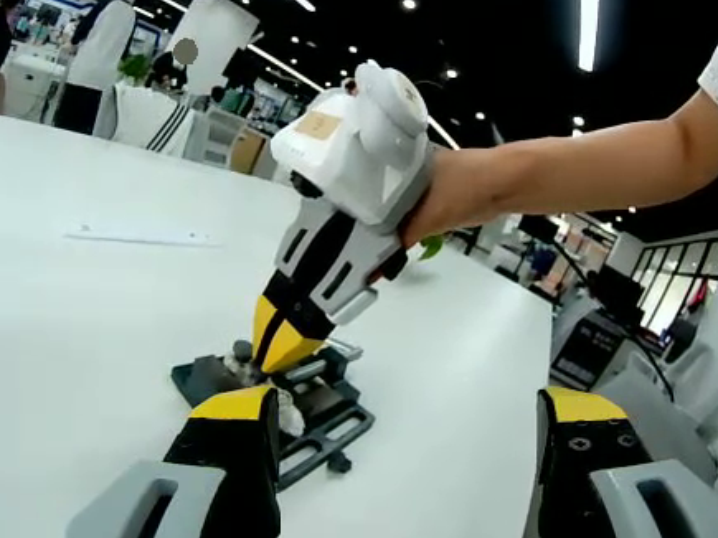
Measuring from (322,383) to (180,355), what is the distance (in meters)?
0.138

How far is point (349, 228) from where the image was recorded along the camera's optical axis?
0.244 metres

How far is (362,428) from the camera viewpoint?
309 mm

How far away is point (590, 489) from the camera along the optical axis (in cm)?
5.1

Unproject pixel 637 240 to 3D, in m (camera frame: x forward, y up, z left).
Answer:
(4.522, 0.416, -4.676)

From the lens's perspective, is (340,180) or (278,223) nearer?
(340,180)

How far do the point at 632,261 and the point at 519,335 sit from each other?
18.214 ft

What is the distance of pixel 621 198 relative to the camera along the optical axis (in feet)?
0.737

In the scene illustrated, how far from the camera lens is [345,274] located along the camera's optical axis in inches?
8.91

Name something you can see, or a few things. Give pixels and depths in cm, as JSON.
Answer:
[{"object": "vise", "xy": [329, 433], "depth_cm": 29.0}]

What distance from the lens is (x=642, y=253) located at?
14.636ft

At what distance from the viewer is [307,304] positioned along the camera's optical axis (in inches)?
9.16

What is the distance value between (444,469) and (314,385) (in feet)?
0.503

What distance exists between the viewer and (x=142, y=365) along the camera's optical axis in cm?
25.3

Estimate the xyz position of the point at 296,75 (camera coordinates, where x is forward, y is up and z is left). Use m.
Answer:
(5.592, 3.469, 1.233)

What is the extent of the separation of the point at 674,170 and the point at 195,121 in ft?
4.229

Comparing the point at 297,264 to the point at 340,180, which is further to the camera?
the point at 297,264

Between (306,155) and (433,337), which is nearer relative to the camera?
(306,155)
